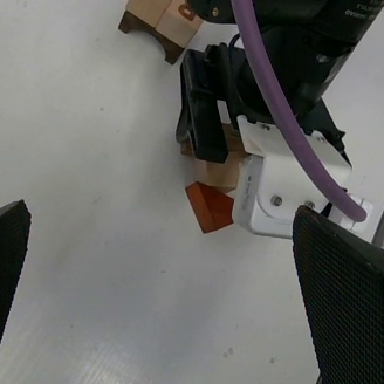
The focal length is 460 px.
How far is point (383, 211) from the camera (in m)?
0.456
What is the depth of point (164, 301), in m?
0.359
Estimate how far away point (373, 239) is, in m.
0.444
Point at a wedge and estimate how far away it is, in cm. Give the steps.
Pixel: (211, 207)
Edge pixels: (204, 183), (222, 228)
Size in the image = √((222 - 204)² + (228 - 183)²) = 48 px
Actual size ≈ 3.8 cm
Depth = focal length × actual size / size in the image = 460 × 3.8 / 48 = 36.4 cm
